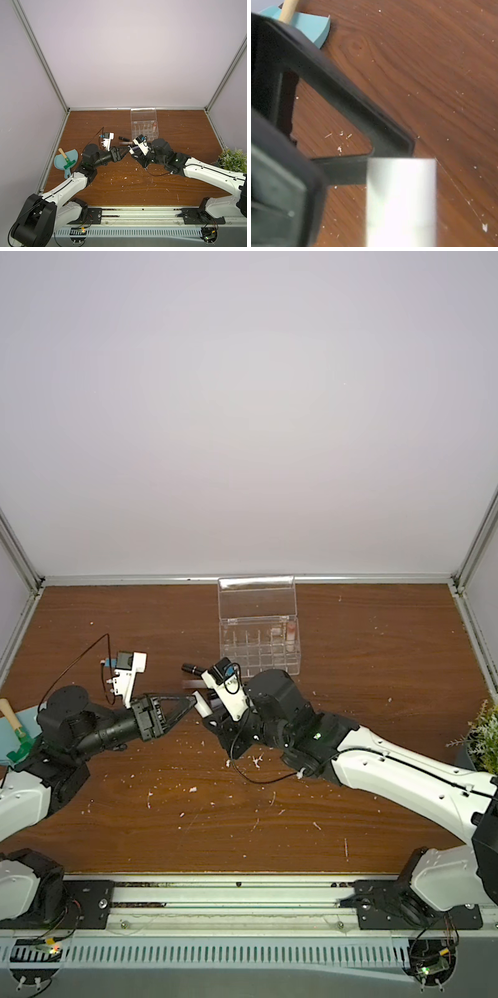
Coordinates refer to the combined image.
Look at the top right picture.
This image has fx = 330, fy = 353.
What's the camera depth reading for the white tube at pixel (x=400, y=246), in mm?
The white tube at pixel (x=400, y=246) sits about 87 mm away.
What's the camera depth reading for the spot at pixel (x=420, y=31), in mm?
The spot at pixel (x=420, y=31) sits about 443 mm away.
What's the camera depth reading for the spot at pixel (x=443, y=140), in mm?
The spot at pixel (x=443, y=140) sits about 337 mm away.
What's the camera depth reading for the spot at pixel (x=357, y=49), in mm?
The spot at pixel (x=357, y=49) sits about 458 mm away.
